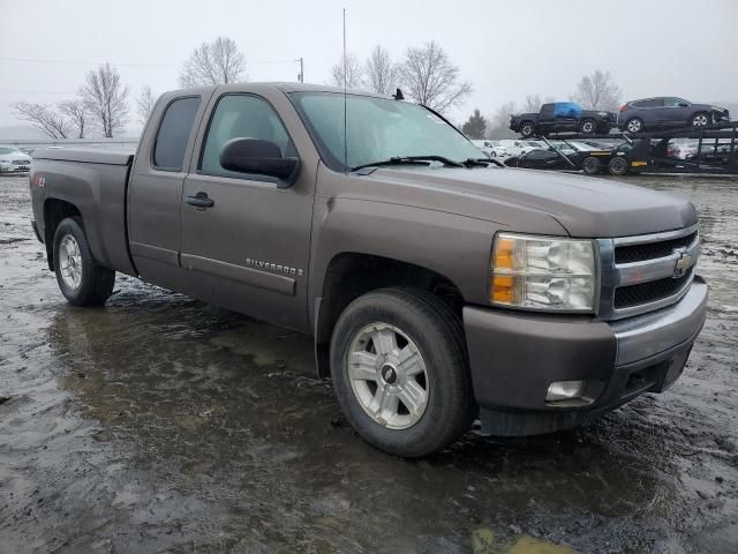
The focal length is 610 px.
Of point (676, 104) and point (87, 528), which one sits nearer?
point (87, 528)

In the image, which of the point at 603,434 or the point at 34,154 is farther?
the point at 34,154

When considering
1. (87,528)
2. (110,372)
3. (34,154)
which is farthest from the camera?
(34,154)

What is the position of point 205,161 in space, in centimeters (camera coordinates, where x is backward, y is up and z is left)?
(-392, 75, 106)

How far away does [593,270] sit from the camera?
2.39 meters

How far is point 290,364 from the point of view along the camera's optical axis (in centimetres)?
409

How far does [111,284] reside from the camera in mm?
5332

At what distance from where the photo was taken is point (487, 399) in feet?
8.25

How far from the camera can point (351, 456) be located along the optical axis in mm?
2881

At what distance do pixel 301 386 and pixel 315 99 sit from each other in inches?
68.5

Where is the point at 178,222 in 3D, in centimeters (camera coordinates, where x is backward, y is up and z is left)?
(-400, 36, 126)

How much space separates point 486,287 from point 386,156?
1279 millimetres

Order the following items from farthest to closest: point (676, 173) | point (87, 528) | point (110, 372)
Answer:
point (676, 173), point (110, 372), point (87, 528)

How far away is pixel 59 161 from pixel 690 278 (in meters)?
4.97

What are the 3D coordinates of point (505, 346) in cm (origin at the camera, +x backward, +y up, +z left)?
(-240, -28, -54)

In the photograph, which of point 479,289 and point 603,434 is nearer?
point 479,289

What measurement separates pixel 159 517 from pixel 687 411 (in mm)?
2832

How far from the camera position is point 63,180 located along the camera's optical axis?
5.10 metres

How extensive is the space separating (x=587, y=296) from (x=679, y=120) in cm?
2439

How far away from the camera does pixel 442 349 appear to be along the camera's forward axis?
2.60 metres

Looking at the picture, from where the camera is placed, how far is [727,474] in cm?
276

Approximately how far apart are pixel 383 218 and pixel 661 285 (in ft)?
4.25

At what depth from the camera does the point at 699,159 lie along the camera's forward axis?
870 inches
